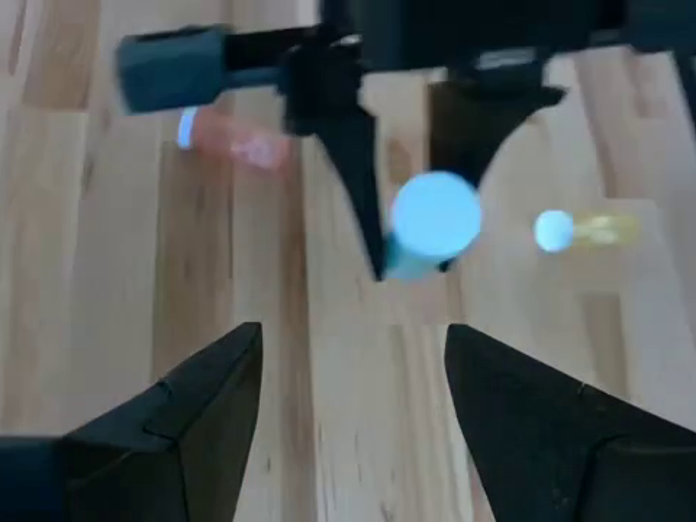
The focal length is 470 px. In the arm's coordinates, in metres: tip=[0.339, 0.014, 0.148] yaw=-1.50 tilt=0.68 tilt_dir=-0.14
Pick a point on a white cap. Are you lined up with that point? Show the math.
White cap: pixel (554, 226)
Where the gripper would land if lowered straight down: (294, 388)
Gap right in the image ~ 0.163 m
Gap up in the image ~ 0.099 m
Image right, in the arm's axes = (cos(yaw), sin(yaw)) = (cos(-1.50), sin(-1.50)) = (0.071, -0.997)
Image up, in the arm's axes = (-sin(yaw), cos(yaw)) = (0.997, 0.071)
Move = gap right * image right + gap up * image up = 0.163 * (0.071, -0.997) + 0.099 * (0.997, 0.071) = (0.110, -0.155) m
Goal = tip + move = (0.339, 0.014) + (0.110, -0.155) = (0.449, -0.141) m
Length of the move = sqrt(0.110**2 + (-0.155)**2) = 0.190 m
Lined up (within 0.02 m)? 0.190 >= 0.02, so no
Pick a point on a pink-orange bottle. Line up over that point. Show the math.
Pink-orange bottle: pixel (216, 135)
Where the gripper would land if lowered straight down: (294, 388)
Gap right in the image ~ -0.051 m
Gap up in the image ~ 0.150 m
Image right, in the arm's axes = (cos(yaw), sin(yaw)) = (cos(-1.50), sin(-1.50)) = (0.071, -0.997)
Image up, in the arm's axes = (-sin(yaw), cos(yaw)) = (0.997, 0.071)
Move = gap right * image right + gap up * image up = -0.051 * (0.071, -0.997) + 0.150 * (0.997, 0.071) = (0.146, 0.061) m
Goal = tip + move = (0.339, 0.014) + (0.146, 0.061) = (0.485, 0.075) m
Length of the move = sqrt(0.146**2 + 0.061**2) = 0.158 m
Lined up already (within 0.02 m)? 0.158 >= 0.02, so no
